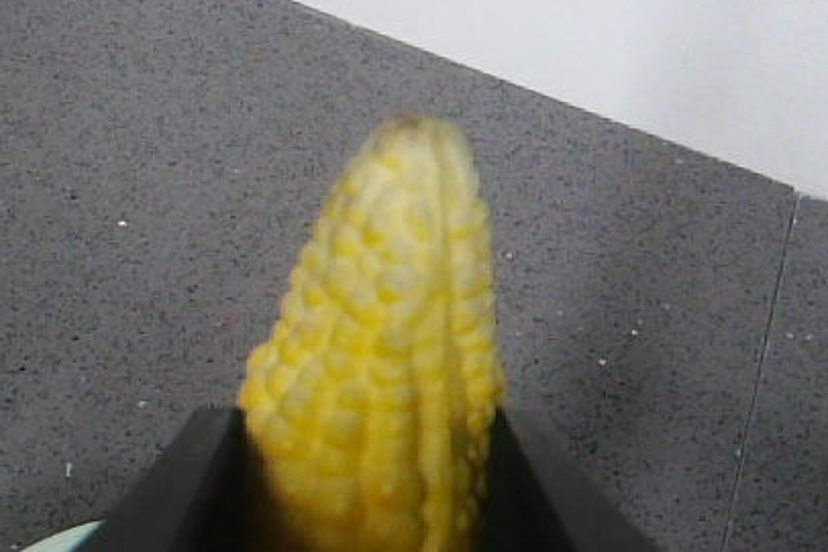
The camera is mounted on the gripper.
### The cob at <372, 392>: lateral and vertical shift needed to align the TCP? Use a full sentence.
The sideways and vertical offset from the gripper's axis to the cob at <372, 392> is 0.000 m to the right and 0.020 m up.

